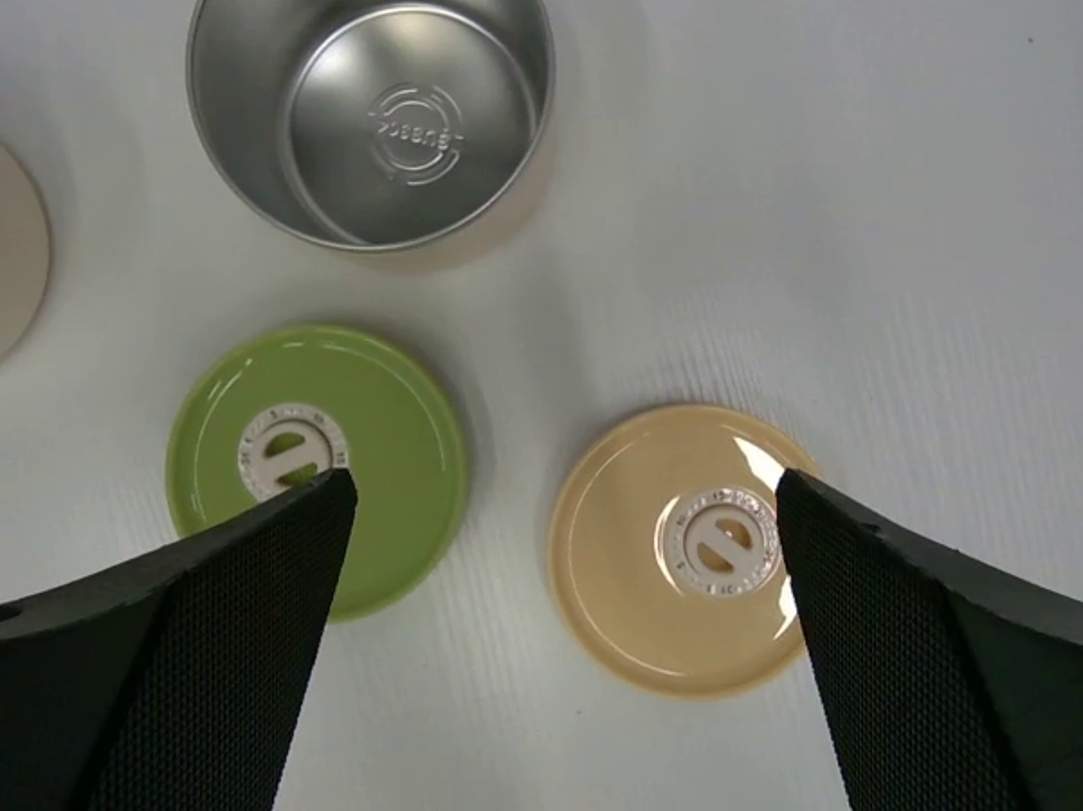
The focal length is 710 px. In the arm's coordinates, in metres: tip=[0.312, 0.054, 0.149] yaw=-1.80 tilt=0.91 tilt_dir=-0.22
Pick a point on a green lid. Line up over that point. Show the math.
Green lid: at (310, 397)
Spot straight below the gripper: (564, 447)
Error right in the image ≈ -0.098 m
Error up in the image ≈ 0.019 m
Image right, in the arm's axes = (cos(yaw), sin(yaw)) = (cos(-1.80), sin(-1.80)) = (-0.227, -0.974)
Image up, in the arm's axes = (-sin(yaw), cos(yaw)) = (0.974, -0.227)
Move = error right × image right + error up × image up = -0.098 × (-0.227, -0.974) + 0.019 × (0.974, -0.227) = (0.041, 0.091) m
Goal = tip + move = (0.312, 0.054) + (0.041, 0.091) = (0.353, 0.145) m
Length of the move = √(0.041² + 0.091²) = 0.100 m
Lined up to begin with (within 0.02 m)? 0.100 ≥ 0.02, so no
